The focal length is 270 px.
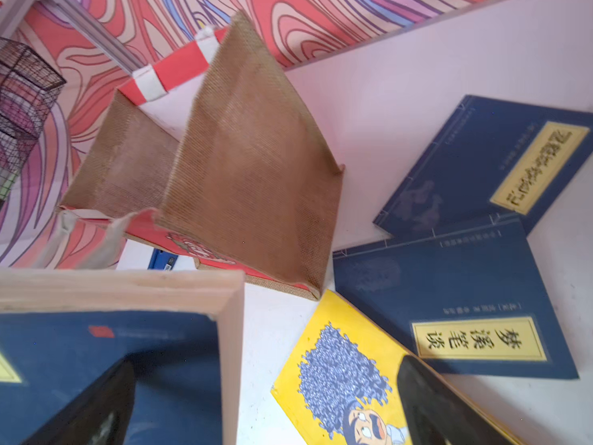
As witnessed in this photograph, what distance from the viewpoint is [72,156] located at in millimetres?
600

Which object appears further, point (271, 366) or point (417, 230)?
point (271, 366)

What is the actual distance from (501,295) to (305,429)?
0.234m

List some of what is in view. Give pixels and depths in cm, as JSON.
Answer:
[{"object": "yellow book", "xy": [347, 378], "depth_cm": 29.7}]

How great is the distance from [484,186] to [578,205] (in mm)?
71

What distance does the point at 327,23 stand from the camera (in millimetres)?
513

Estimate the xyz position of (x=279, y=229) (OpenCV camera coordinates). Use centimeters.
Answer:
(-2.1, 0.7, 29.6)

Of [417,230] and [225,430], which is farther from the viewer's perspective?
[417,230]

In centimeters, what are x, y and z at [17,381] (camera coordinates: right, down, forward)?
(-10.4, 5.5, 9.0)

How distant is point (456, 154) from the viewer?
34.5 centimetres

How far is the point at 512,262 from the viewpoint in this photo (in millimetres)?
274

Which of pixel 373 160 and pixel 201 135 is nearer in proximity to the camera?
pixel 201 135

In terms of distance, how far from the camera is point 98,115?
2.106 feet

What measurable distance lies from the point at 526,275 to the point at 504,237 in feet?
0.119

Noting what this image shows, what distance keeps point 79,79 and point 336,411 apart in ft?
2.729

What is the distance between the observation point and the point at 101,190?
0.339 meters

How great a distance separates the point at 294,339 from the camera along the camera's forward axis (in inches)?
14.24

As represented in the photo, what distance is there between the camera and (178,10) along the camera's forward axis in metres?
0.548
